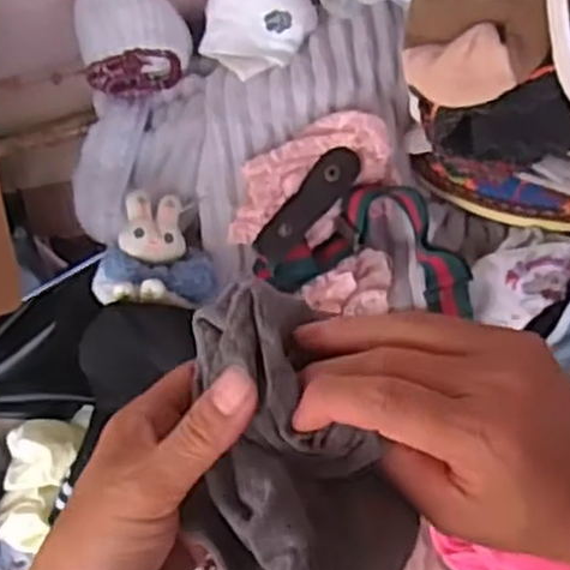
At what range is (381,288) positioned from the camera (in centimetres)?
63.3

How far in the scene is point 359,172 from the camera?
629 mm

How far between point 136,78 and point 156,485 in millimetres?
416

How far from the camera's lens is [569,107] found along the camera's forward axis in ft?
1.58

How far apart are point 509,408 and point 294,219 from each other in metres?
0.35

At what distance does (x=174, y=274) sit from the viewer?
61.4 cm

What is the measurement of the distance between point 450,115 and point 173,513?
309 mm

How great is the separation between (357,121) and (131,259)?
0.18 meters

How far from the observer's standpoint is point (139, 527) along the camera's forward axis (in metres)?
0.29

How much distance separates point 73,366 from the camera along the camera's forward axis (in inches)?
25.67

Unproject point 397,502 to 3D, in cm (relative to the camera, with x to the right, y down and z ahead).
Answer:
(4.2, 8.1, 32.9)

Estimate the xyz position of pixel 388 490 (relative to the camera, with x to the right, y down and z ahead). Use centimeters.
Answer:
(3.8, 7.7, 32.9)

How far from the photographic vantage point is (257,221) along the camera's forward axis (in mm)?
633

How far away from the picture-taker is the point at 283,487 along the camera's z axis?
30.2cm

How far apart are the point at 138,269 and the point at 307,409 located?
0.33m

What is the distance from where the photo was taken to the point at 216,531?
0.30 m

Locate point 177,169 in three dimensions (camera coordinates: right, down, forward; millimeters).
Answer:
(-79, -82, 648)
